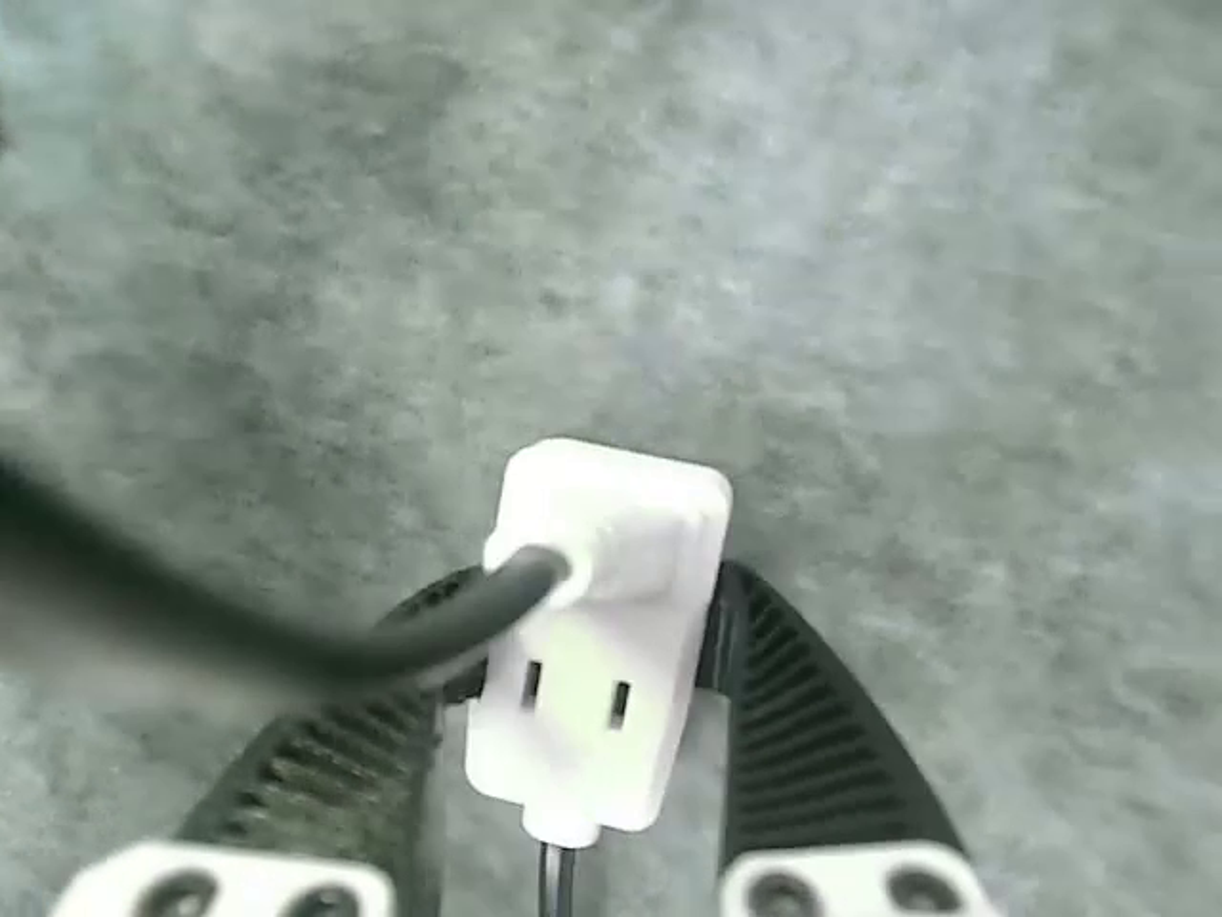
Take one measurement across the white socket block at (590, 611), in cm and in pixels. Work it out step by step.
True size ≈ 5.5 cm
Edges: (544, 839), (623, 449)
Size in pixels = √((623 − 544)² + (839 − 449)²) = 398 px
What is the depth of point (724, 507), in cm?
11.8
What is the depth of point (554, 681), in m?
0.12
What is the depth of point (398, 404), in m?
0.13
